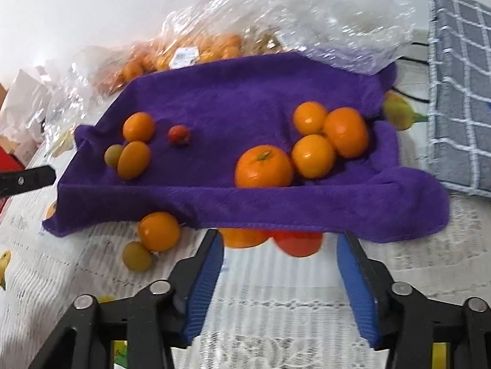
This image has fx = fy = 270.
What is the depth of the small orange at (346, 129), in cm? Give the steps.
Physical span ~ 4.2 cm
Edge pixels: (333, 110), (363, 153)
Span in pixels = sqrt((363 - 333)**2 + (153 - 110)**2) = 52 px
Distance from the camera = focal length * physical span / span in pixels = 270 * 4.2 / 52 = 21.8 cm
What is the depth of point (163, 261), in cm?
19.0
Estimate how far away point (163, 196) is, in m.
0.189
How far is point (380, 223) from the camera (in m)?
0.163
